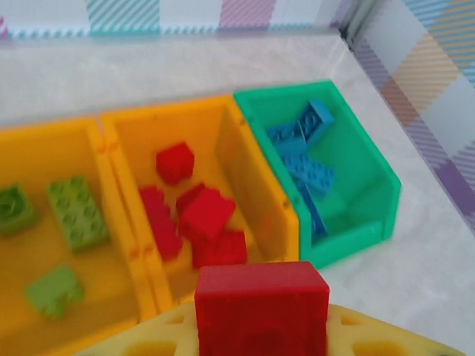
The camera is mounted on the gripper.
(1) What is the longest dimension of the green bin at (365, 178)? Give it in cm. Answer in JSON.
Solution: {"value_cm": 18.3}
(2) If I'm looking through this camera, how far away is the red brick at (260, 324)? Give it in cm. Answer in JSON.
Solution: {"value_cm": 6.7}
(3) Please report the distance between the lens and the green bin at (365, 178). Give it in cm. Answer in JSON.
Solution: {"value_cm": 34.3}
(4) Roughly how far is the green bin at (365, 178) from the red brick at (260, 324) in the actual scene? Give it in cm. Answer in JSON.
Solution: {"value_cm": 30.1}
